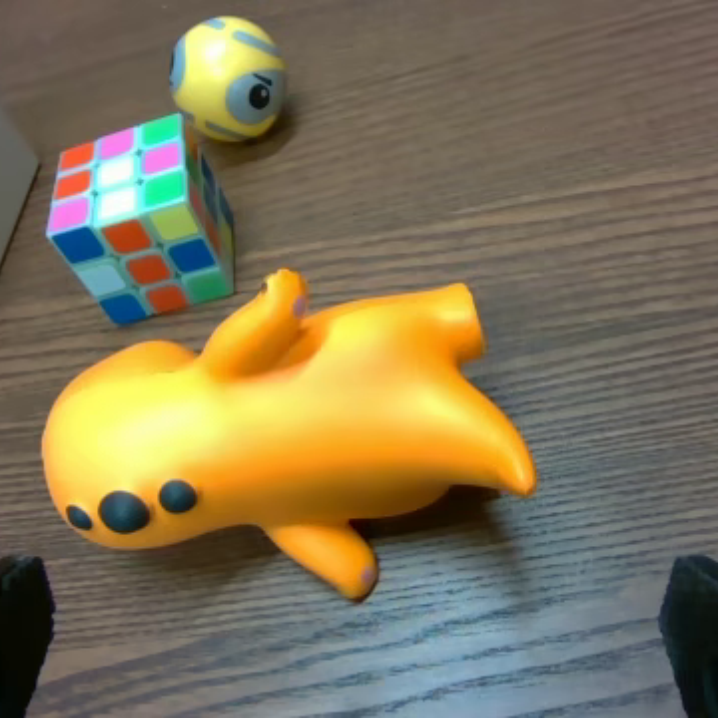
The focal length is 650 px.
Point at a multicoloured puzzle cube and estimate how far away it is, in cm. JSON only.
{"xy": [142, 216], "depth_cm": 24.0}
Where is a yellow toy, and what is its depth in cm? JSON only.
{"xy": [310, 427], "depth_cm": 17.4}
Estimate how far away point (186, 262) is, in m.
0.26
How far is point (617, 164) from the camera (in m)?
0.28
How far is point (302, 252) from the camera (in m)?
0.29
